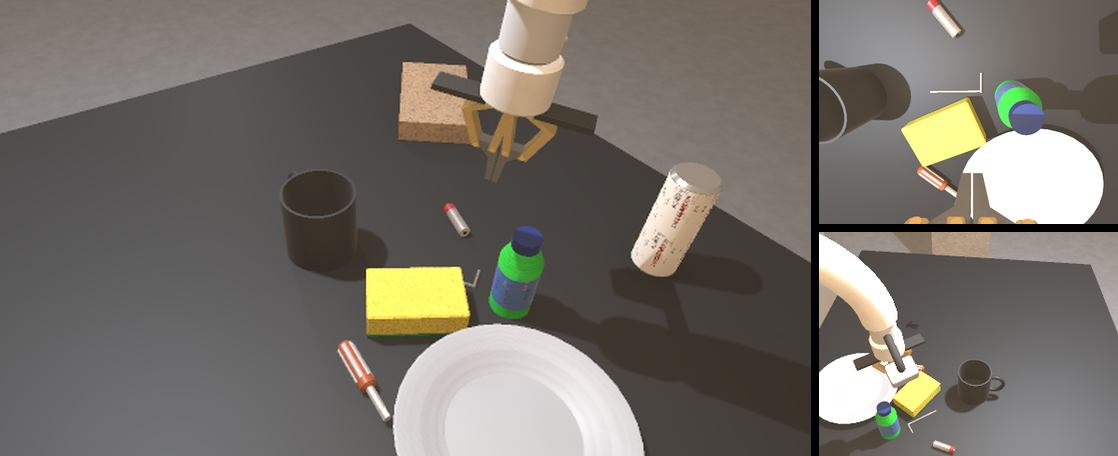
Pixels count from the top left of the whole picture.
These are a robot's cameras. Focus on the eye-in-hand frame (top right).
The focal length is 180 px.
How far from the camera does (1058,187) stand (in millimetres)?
289

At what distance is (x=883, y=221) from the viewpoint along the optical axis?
35.3 cm

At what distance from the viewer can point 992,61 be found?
242 mm

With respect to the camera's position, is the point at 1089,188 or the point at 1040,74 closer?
the point at 1040,74

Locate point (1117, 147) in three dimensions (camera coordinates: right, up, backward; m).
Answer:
(0.224, -0.054, -0.265)

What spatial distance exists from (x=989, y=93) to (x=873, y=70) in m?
0.175

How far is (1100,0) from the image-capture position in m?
0.211

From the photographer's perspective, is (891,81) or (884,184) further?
(884,184)

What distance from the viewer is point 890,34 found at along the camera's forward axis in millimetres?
243

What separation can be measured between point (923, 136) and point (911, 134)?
1.7cm

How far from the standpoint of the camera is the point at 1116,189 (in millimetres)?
287

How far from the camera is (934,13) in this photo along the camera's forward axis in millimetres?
219

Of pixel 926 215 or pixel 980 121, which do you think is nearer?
pixel 980 121

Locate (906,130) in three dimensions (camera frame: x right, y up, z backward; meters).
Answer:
(-0.087, -0.026, -0.246)

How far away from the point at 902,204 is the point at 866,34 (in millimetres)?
299

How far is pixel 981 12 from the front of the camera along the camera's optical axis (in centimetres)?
22.5

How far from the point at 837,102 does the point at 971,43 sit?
22.6 cm
